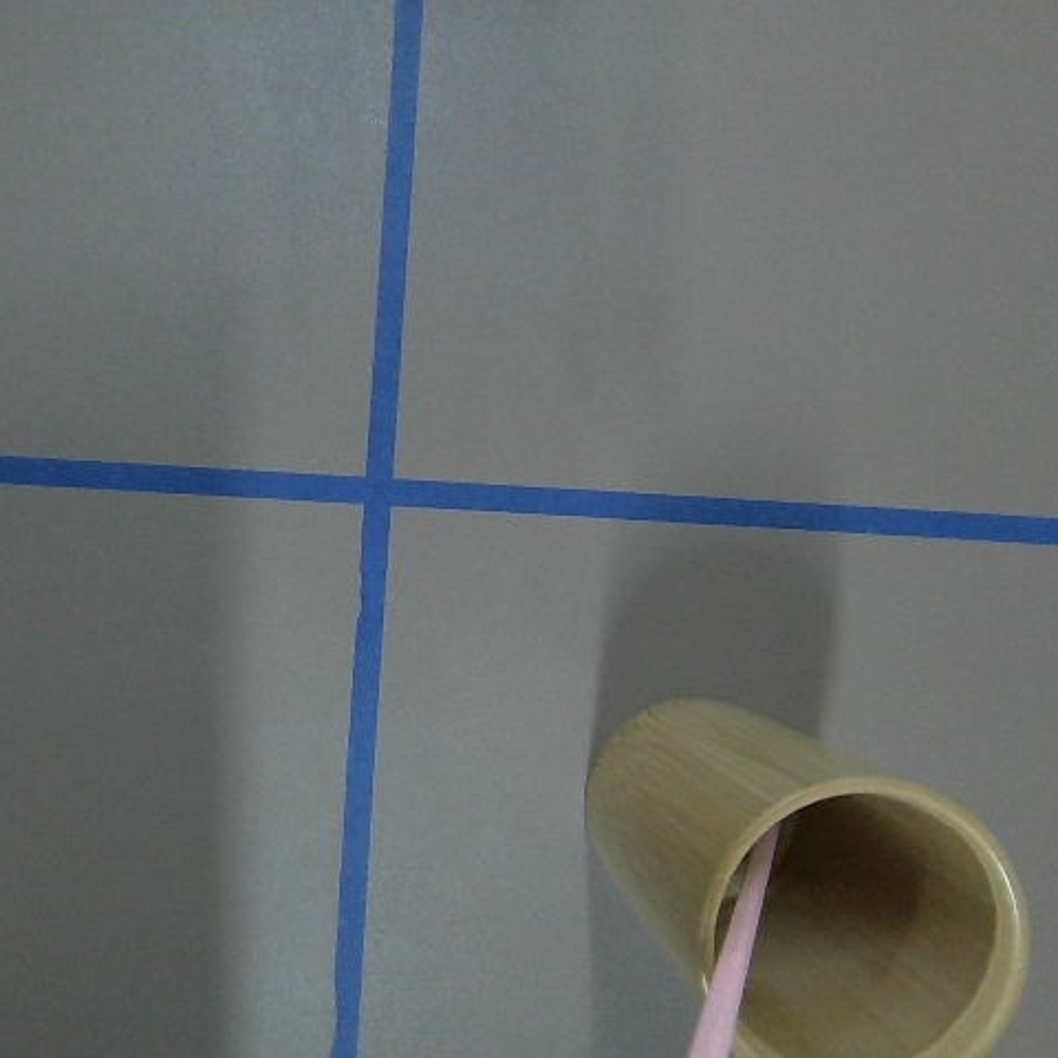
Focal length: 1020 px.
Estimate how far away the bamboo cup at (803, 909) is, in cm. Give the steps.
Real size ≈ 13.8 cm
Endpoints: (587, 815), (1017, 1002)
Size in the image = √((1017 − 587)² + (1002 − 815)²) = 469 px
Depth = focal length × real size ÷ size in the image = 1020 × 13.8 ÷ 469 = 30.0 cm
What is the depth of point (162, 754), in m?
0.37
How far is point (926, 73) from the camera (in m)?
0.37
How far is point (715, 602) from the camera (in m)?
0.37
